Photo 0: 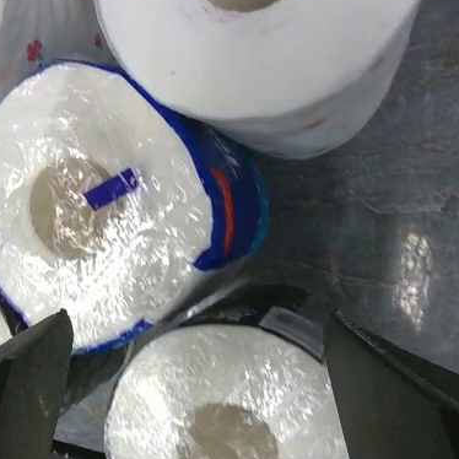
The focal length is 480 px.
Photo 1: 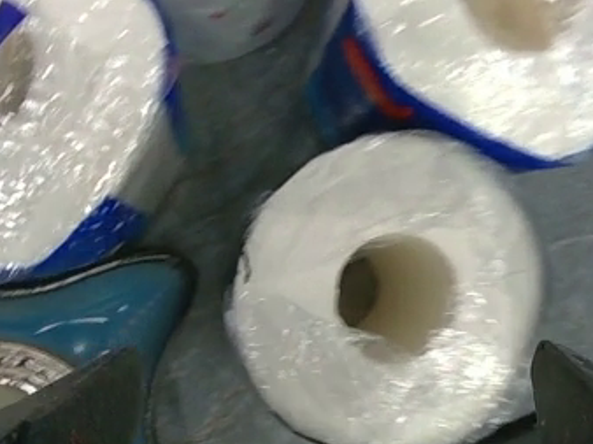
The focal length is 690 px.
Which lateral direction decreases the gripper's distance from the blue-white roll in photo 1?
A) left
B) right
B
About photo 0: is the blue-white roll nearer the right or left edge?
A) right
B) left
B
